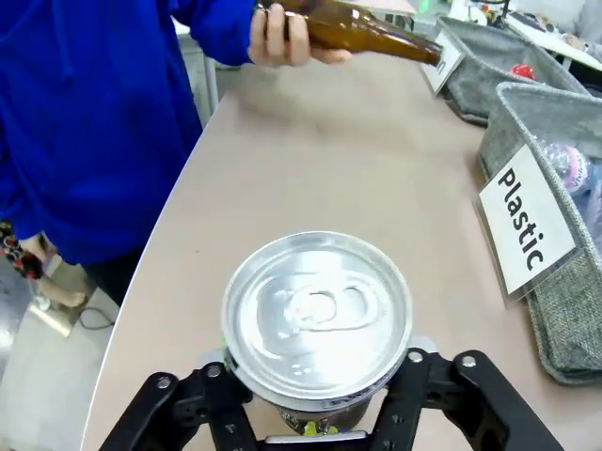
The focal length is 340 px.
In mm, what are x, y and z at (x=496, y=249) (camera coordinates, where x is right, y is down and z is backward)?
(173, 17, -270)

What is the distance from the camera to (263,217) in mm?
289

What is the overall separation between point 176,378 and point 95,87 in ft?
1.21

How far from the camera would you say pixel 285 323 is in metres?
0.09

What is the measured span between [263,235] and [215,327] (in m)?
0.09

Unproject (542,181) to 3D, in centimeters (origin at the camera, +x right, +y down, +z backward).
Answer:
(18.6, -3.8, -21.6)

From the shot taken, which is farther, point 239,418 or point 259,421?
point 259,421

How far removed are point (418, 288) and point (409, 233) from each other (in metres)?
0.06

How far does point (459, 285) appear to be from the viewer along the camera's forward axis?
24.7 centimetres

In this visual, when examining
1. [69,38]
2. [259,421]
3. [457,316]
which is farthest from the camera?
[69,38]

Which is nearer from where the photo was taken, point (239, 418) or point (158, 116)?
point (239, 418)

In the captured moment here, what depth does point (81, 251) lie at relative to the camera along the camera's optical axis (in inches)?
19.06

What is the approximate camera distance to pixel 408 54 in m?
0.29

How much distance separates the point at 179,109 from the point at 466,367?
1.582 feet

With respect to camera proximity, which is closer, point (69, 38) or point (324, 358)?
point (324, 358)

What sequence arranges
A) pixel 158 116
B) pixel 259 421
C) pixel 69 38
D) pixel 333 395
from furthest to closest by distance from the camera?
pixel 158 116 → pixel 69 38 → pixel 259 421 → pixel 333 395

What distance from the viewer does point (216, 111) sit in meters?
0.40

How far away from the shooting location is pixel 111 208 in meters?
0.44

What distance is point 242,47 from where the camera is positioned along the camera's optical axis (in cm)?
37.4

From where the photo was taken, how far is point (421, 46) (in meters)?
0.28

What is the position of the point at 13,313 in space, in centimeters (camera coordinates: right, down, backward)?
(-129.9, 37.3, -111.0)

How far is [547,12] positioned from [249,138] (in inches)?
125.10

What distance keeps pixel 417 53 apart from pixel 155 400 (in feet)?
1.09
